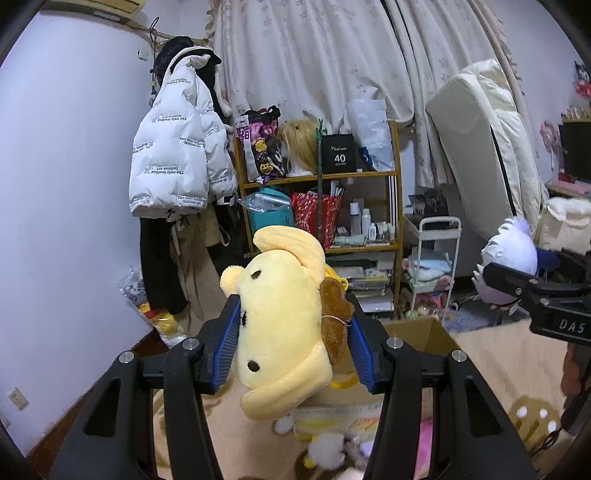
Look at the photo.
The distance from the camera to the point at column 426, row 403 is 206 millimetres.
The distance between the camera and the point at column 402, row 136 comes out to 1024 millimetres.
A straight line from the point at column 235, row 107 to the point at column 402, row 136 would be 894 millimetres long.
The point at column 259, row 92 lies at a distance from the point at column 426, row 403 of about 1311 millimetres.
The range from the camera to the point at column 389, row 178 is 1038 millimetres.
